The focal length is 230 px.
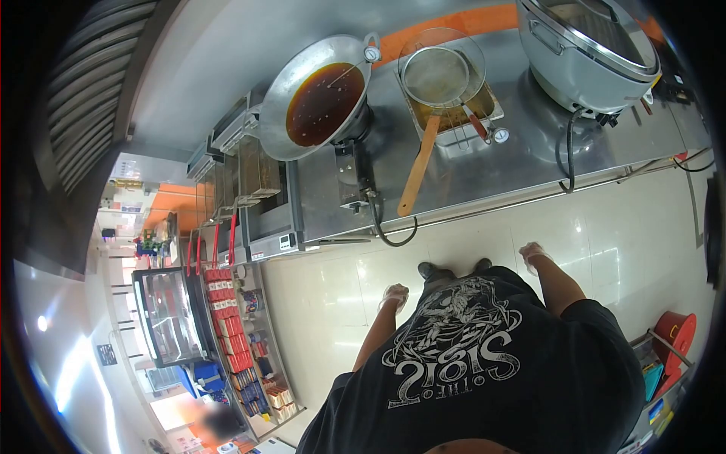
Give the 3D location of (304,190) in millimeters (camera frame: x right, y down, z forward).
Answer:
(-296, -187, 1033)

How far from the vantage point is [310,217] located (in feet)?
3.407

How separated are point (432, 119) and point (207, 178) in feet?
4.742

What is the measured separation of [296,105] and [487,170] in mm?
805

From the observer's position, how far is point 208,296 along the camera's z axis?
1699 millimetres

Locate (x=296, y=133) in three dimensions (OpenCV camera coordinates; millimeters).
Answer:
(-271, -367, 794)

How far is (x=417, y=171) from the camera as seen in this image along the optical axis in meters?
0.576

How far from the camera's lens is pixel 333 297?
2.101 metres

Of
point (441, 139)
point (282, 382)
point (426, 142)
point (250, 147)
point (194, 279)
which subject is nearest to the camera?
point (426, 142)

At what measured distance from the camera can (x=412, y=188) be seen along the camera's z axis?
56.7 centimetres

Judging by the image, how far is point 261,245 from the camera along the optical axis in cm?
122.0

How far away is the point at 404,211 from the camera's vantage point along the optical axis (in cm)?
55.3

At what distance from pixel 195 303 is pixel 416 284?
189.5 cm

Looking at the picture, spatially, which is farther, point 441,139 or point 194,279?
point 194,279

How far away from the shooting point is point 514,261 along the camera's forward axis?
1.359 metres

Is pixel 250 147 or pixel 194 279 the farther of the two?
pixel 194 279

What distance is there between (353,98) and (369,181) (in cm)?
33.7

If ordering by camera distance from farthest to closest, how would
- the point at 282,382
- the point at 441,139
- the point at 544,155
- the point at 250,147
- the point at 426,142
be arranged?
the point at 282,382 → the point at 250,147 → the point at 544,155 → the point at 441,139 → the point at 426,142

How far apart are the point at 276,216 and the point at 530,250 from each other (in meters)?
1.213

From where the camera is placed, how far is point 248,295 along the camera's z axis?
7.196 ft

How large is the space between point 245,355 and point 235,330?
265mm

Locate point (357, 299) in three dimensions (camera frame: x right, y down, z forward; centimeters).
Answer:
(-9.8, 58.7, 191.8)
